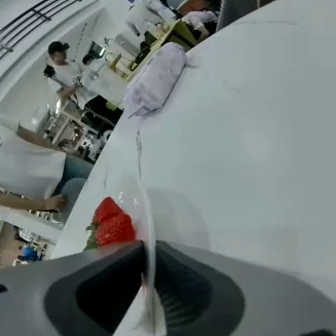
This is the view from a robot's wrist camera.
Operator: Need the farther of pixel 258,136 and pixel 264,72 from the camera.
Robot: Pixel 264,72
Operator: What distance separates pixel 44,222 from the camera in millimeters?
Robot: 2167 millimeters
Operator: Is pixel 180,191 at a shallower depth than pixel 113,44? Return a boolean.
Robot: True
